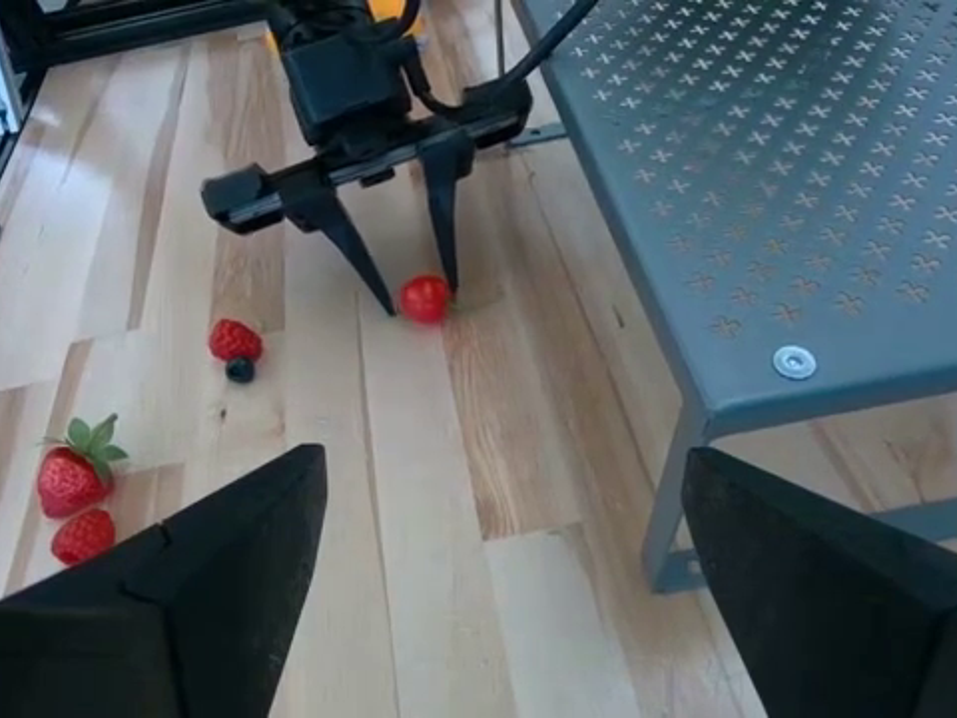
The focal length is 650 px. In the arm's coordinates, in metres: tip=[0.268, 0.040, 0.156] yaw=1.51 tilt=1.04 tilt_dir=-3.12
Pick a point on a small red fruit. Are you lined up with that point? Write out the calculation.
Small red fruit: at (425, 292)
Where the gripper would land if it went straight down: (542, 692)
Offset right in the picture ≈ -0.044 m
Offset up in the picture ≈ 0.191 m
Picture right, in the arm's axes = (cos(yaw), sin(yaw)) = (cos(1.51), sin(1.51)) = (0.061, 0.998)
Picture up, in the arm's axes = (-sin(yaw), cos(yaw)) = (-0.998, 0.061)
Move = offset right × picture right + offset up × picture up = -0.044 × (0.061, 0.998) + 0.191 × (-0.998, 0.061) = (-0.193, -0.032) m
Goal = tip + move = (0.268, 0.040) + (-0.193, -0.032) = (0.075, 0.008) m
Distance to move = √((-0.193)² + (-0.032)²) = 0.196 m
Lined up (within 0.02 m)? 0.196 ≥ 0.02, so no
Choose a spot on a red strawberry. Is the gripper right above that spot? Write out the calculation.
Red strawberry: at (82, 539)
Where the gripper would land if it went straight down: (542, 692)
Offset right in the picture ≈ -0.195 m
Offset up in the picture ≈ 0.064 m
Picture right, in the arm's axes = (cos(yaw), sin(yaw)) = (cos(1.51), sin(1.51)) = (0.061, 0.998)
Picture up, in the arm's axes = (-sin(yaw), cos(yaw)) = (-0.998, 0.061)
Move = offset right × picture right + offset up × picture up = -0.195 × (0.061, 0.998) + 0.064 × (-0.998, 0.061) = (-0.076, -0.191) m
Goal = tip + move = (0.268, 0.040) + (-0.076, -0.191) = (0.192, -0.151) m
Distance to move = √((-0.076)² + (-0.191)²) = 0.206 m
Lined up (within 0.02 m)? 0.206 ≥ 0.02, so no
